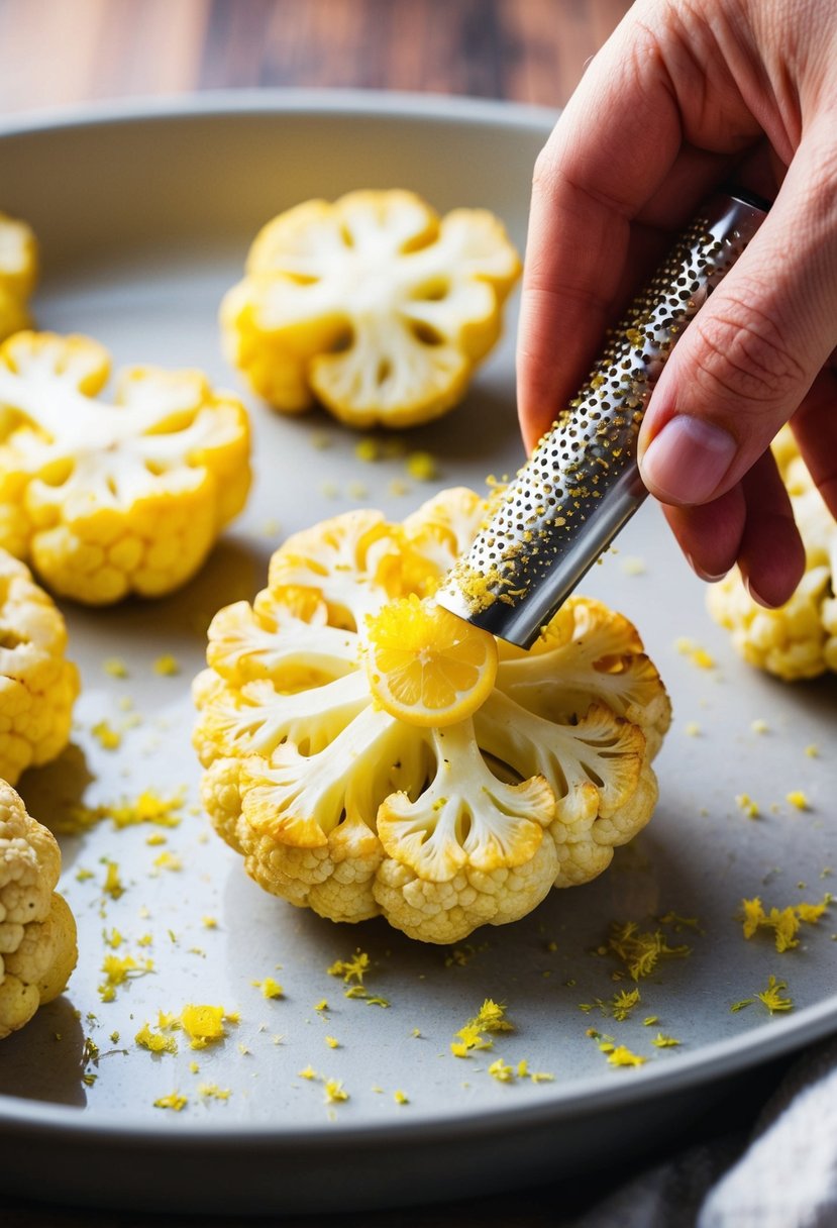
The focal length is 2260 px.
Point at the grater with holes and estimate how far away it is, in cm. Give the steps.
Pixel: (591, 446)
Edge pixels: (488, 630), (738, 192)
Size in pixels = √((738 - 488)² + (630 - 192)²) = 504 px
Real size ≈ 9.2 cm
Distance from the camera = focal length × real size / size in pixels = 2260 × 9.2 / 504 = 41.3 cm
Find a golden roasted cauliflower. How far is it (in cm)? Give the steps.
Pixel: (408, 777)
Edge pixels: (198, 677), (650, 806)
Size in pixels = √((650 - 198)² + (806 - 677)²) = 470 px
Real size ≈ 8.6 cm
Distance from the camera = focal length × real size / size in pixels = 2260 × 8.6 / 470 = 41.4 cm
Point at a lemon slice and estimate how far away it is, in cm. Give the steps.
Pixel: (428, 662)
Edge pixels: (368, 620), (484, 701)
Size in pixels = √((484 - 368)² + (701 - 620)²) = 141 px
Real size ≈ 2.6 cm
Distance from the camera = focal length × real size / size in pixels = 2260 × 2.6 / 141 = 41.7 cm
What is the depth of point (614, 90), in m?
0.43
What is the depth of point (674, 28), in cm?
42.5
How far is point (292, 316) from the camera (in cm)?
52.9
